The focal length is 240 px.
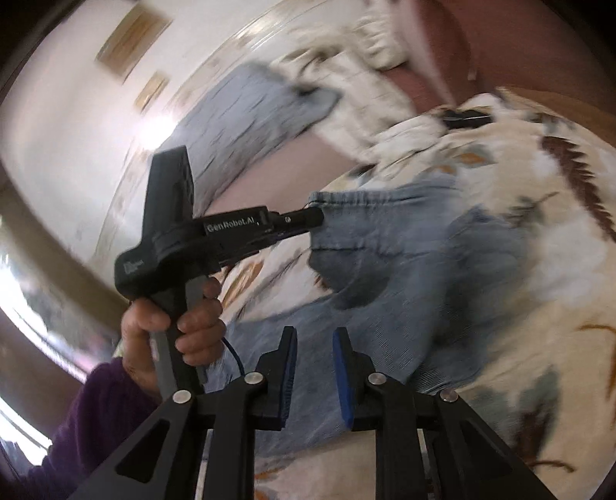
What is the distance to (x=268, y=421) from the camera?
65 mm

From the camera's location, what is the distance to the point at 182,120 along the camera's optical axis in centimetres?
57.6

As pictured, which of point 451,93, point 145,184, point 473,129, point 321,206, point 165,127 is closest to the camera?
point 321,206

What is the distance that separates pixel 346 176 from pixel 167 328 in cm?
48.8

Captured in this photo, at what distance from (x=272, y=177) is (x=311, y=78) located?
0.893 ft

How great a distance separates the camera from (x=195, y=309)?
155 millimetres

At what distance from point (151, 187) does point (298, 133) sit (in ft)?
1.481

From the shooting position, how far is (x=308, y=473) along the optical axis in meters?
0.167

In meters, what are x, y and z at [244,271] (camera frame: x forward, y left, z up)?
(0.596, 0.174, -0.002)

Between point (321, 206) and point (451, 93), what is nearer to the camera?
point (321, 206)

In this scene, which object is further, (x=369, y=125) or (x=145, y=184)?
(x=145, y=184)

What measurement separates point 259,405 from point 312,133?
56.7 cm

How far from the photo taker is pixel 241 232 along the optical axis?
0.149 m

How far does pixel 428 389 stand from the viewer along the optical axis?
14.6cm

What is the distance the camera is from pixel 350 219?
0.764ft

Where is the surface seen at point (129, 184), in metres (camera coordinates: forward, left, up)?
(0.775, 0.820, 0.387)

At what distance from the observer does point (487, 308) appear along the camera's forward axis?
0.512 ft
